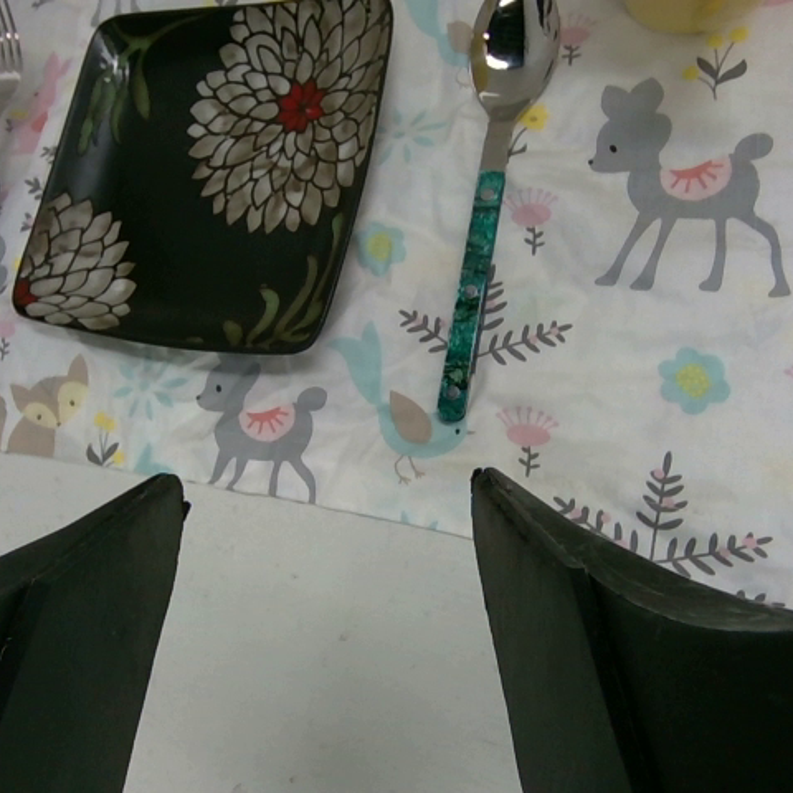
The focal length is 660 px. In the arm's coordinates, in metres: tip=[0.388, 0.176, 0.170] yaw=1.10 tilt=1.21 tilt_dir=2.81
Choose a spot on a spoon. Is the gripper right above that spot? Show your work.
Spoon: pixel (516, 32)
Spot straight below the gripper: (451, 541)
Error right in the picture ≈ 0.049 m
Error up in the picture ≈ 0.220 m
Picture right, in the arm's axes = (cos(yaw), sin(yaw)) = (cos(1.10), sin(1.10)) = (0.454, 0.891)
Picture up, in the arm's axes = (-sin(yaw), cos(yaw)) = (-0.891, 0.454)
Move = error right * picture right + error up * picture up = 0.049 * (0.454, 0.891) + 0.220 * (-0.891, 0.454) = (-0.174, 0.144) m
Goal = tip + move = (0.388, 0.176) + (-0.174, 0.144) = (0.214, 0.320) m
Distance to move = sqrt((-0.174)^2 + 0.144^2) = 0.226 m
Lined up (within 0.02 m)? 0.226 >= 0.02, so no
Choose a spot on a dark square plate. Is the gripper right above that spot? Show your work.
Dark square plate: pixel (192, 223)
Spot straight below the gripper: (451, 541)
Error right in the picture ≈ -0.127 m
Error up in the picture ≈ 0.171 m
Picture right, in the arm's axes = (cos(yaw), sin(yaw)) = (cos(1.10), sin(1.10)) = (0.454, 0.891)
Picture up, in the arm's axes = (-sin(yaw), cos(yaw)) = (-0.891, 0.454)
Move = error right * picture right + error up * picture up = -0.127 * (0.454, 0.891) + 0.171 * (-0.891, 0.454) = (-0.210, -0.036) m
Goal = tip + move = (0.388, 0.176) + (-0.210, -0.036) = (0.178, 0.140) m
Distance to move = sqrt((-0.210)^2 + (-0.036)^2) = 0.213 m
Lined up (within 0.02 m)? 0.213 >= 0.02, so no
